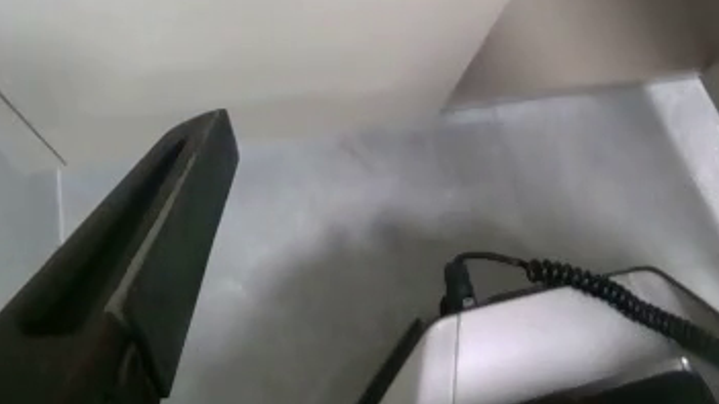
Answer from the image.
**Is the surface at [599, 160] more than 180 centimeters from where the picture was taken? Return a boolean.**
False

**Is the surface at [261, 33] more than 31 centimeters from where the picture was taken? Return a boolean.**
True

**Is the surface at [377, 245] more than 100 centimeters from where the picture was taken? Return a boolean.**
False

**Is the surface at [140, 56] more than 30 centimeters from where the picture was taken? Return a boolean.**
True

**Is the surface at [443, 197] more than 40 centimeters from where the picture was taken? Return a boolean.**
True

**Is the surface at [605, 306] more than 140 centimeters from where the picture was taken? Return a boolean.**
False

